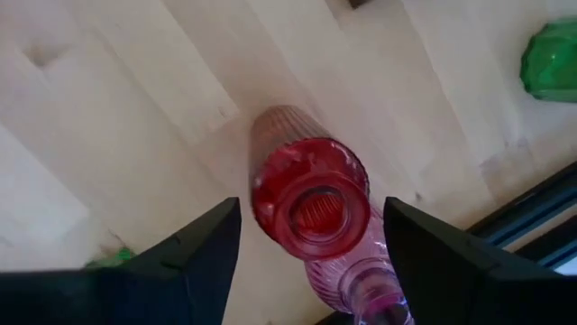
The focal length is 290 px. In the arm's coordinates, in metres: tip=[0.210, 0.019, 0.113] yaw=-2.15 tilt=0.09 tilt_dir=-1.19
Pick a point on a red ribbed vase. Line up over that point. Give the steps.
Red ribbed vase: at (309, 196)
Going straight down, the gripper lands at: (317, 212)
Offset right in the picture ~ -0.002 m
Offset up in the picture ~ 0.006 m
Picture right, in the arm's axes = (cos(yaw), sin(yaw)) = (cos(-2.15), sin(-2.15)) = (-0.547, -0.837)
Picture up, in the arm's axes = (-sin(yaw), cos(yaw)) = (0.837, -0.547)
Move = offset right * picture right + offset up * picture up = -0.002 * (-0.547, -0.837) + 0.006 * (0.837, -0.547) = (0.006, -0.002) m
New position = tip + move = (0.210, 0.019) + (0.006, -0.002) = (0.216, 0.017) m
Distance to move = sqrt(0.006**2 + (-0.002)**2) = 0.006 m
Lined up before the move (within 0.02 m)? 0.006 < 0.02, so yes
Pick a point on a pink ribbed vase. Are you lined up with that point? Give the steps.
Pink ribbed vase: at (358, 277)
Going straight down, the gripper lands at: (317, 212)
Offset right in the picture ~ 0.025 m
Offset up in the picture ~ -0.046 m
Picture right, in the arm's axes = (cos(yaw), sin(yaw)) = (cos(-2.15), sin(-2.15)) = (-0.547, -0.837)
Picture up, in the arm's axes = (-sin(yaw), cos(yaw)) = (0.837, -0.547)
Move = offset right * picture right + offset up * picture up = 0.025 * (-0.547, -0.837) + (-0.046) * (0.837, -0.547) = (-0.052, 0.004) m
New position = tip + move = (0.210, 0.019) + (-0.052, 0.004) = (0.158, 0.023) m
Distance to move = sqrt((-0.052)**2 + 0.004**2) = 0.052 m
Lined up (within 0.02 m)? 0.052 >= 0.02, so no
